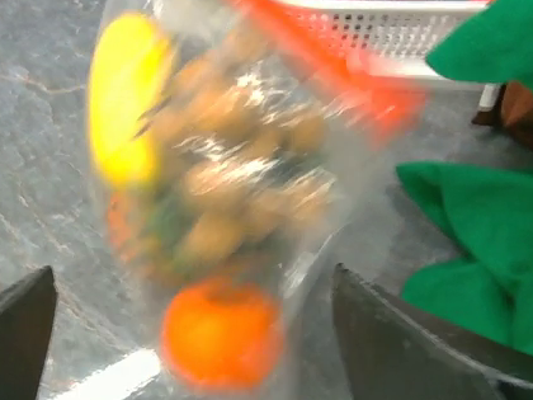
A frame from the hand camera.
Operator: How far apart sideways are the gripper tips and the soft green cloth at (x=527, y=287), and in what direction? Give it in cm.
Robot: I need to move sideways to line up with the soft green cloth at (x=527, y=287), and the move is 22.0 cm right.
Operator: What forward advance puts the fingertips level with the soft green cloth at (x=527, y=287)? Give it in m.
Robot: Only counting the approach direction, the soft green cloth at (x=527, y=287) is forward of the fingertip plane by 0.091 m.
